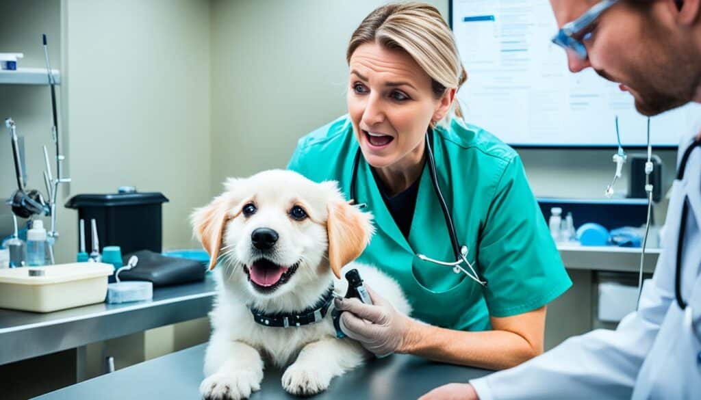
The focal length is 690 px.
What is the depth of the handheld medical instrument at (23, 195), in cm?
218.0
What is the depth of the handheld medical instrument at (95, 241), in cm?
220.1
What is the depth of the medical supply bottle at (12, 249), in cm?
217.8
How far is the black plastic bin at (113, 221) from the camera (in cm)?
240.0
